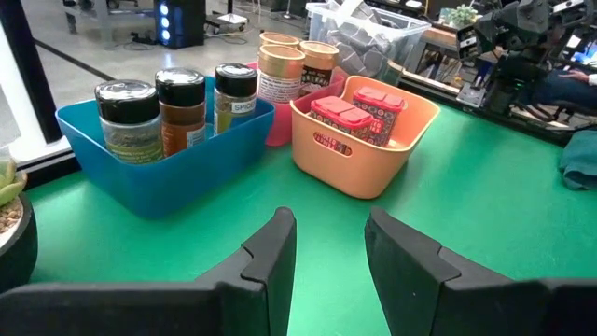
closest between point (53, 210) and point (68, 91) - Point (53, 210).
lens-to-point (556, 189) distance - 0.44 metres.
distance from camera to point (148, 160) - 0.26 metres.
